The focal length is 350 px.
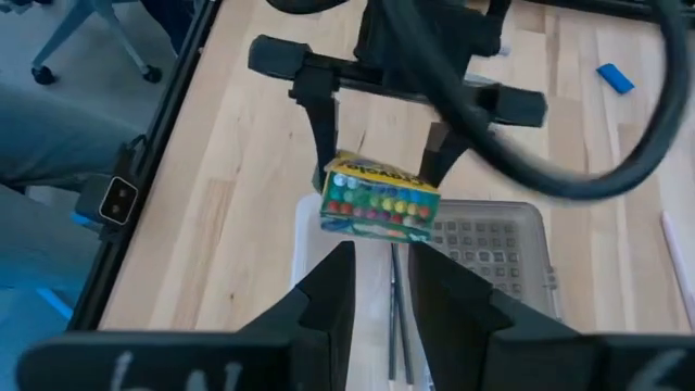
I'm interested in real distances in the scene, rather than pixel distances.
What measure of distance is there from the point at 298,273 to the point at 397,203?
0.210 m

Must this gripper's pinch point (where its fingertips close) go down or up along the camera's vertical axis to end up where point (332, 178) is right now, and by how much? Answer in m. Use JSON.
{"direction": "up", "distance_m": 0.027}

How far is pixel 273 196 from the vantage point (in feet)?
1.346

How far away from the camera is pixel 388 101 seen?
0.461 metres

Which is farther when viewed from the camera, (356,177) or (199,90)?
(199,90)

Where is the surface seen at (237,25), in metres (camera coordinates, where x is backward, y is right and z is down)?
(-0.487, -0.154, -0.236)

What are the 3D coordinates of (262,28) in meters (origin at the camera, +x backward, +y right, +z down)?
(-0.487, -0.119, -0.231)

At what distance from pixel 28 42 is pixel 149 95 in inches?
21.63

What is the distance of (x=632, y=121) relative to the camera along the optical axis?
0.474 metres

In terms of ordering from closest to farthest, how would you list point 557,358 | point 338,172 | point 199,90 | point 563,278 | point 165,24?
point 557,358 → point 338,172 → point 563,278 → point 199,90 → point 165,24

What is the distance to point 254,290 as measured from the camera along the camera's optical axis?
0.375 m

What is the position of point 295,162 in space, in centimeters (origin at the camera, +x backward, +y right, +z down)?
(-42.6, -6.2, -3.8)

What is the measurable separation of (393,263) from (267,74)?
0.260 metres

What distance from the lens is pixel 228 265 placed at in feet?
1.254

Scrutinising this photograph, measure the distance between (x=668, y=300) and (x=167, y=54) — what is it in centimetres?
154.3

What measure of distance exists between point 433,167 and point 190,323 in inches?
11.74

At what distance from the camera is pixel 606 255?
0.410m

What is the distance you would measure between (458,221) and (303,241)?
0.591ft

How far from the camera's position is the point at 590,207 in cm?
42.8

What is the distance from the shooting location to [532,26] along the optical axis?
0.517 metres

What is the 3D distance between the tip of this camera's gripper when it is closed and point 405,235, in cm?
10.5

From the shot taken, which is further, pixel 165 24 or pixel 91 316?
pixel 165 24

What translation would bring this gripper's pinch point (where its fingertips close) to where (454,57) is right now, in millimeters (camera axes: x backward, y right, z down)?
(-44, 37, -79)

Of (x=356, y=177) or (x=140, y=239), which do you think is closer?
(x=356, y=177)

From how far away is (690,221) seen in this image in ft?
1.412

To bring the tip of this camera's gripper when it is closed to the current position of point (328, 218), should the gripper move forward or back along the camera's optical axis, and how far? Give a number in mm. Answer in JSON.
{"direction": "forward", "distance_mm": 94}

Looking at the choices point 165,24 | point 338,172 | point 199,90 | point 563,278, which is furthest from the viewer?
point 165,24
